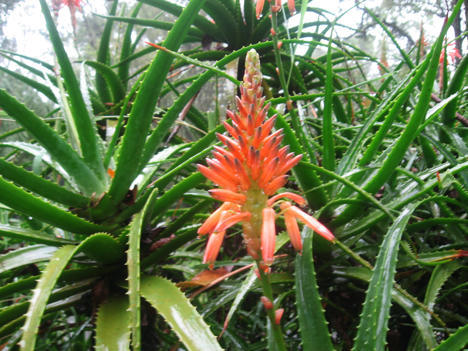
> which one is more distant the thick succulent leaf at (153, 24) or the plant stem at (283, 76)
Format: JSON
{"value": "thick succulent leaf"}
